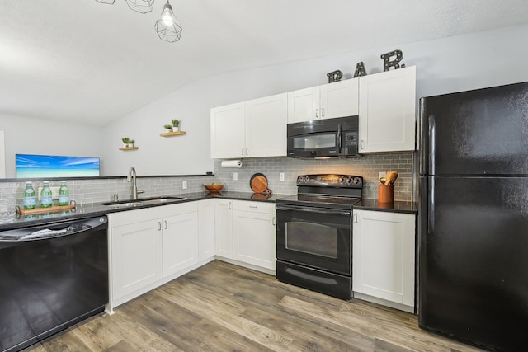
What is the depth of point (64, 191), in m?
1.962
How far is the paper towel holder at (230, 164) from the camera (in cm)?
330.7
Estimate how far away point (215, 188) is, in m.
3.277
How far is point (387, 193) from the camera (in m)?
2.244
